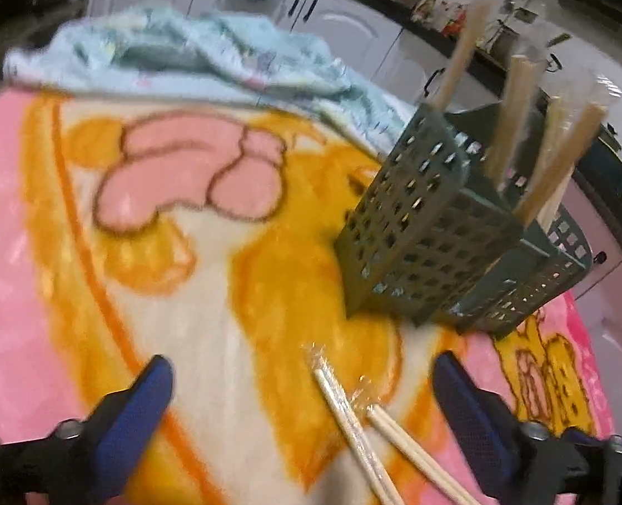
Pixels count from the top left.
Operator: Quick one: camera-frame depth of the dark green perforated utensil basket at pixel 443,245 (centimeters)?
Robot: Close to 18.1 centimeters.
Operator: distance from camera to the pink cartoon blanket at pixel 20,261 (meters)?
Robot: Its depth is about 0.135 meters.
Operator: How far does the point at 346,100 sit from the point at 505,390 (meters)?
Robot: Best guess: 0.372 meters.
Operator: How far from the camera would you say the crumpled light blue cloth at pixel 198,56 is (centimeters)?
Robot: 31.7 centimeters.
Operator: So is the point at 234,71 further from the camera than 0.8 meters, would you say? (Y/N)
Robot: N
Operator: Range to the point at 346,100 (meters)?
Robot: It's roughly 0.408 meters from the lens.
